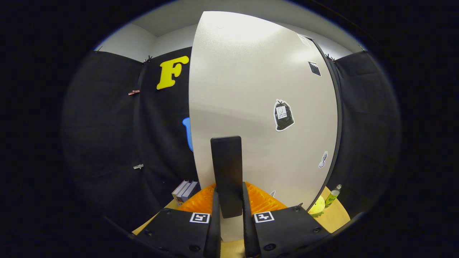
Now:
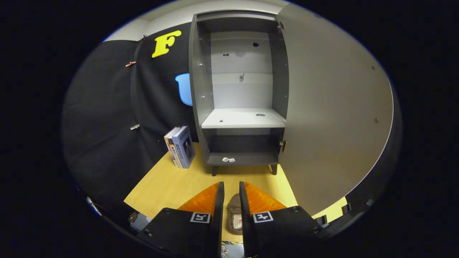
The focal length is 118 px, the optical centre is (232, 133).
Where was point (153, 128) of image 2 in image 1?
[157, 169]
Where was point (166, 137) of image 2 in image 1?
[175, 194]
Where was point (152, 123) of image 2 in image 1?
[156, 165]
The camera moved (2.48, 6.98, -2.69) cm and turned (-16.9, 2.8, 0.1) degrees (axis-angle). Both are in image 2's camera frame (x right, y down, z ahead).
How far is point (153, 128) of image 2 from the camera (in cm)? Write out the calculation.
In image 1: (157, 169)
Lens distortion: too large to triangulate
Depth by eye: about 38.1 cm
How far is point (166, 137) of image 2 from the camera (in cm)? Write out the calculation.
In image 1: (175, 194)
Lens distortion: too large to triangulate
Depth by eye: about 23.1 cm
